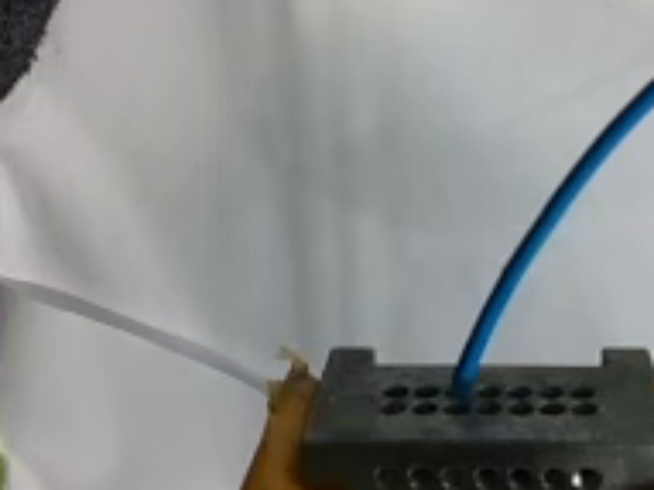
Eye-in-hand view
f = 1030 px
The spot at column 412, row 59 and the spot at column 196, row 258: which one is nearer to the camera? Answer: the spot at column 412, row 59
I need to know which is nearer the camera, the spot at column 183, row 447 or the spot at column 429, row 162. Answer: the spot at column 429, row 162
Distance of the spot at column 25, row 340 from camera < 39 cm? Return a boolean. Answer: false
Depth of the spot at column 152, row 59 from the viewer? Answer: 42.3 cm
